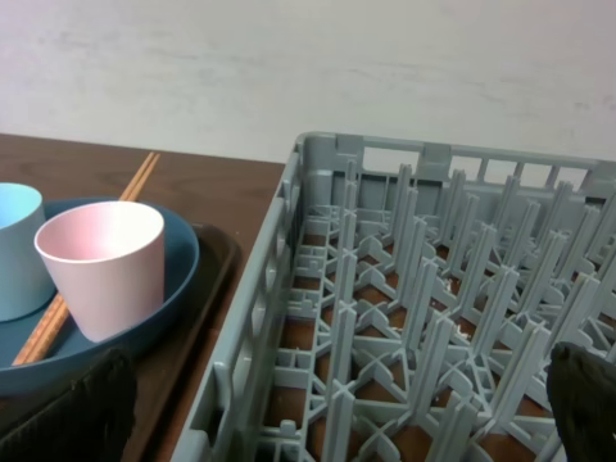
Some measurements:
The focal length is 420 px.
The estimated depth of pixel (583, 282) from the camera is 26.4 centimeters.
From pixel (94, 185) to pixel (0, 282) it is 25.7 centimeters.
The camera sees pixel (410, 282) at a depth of 34.6 centimeters.
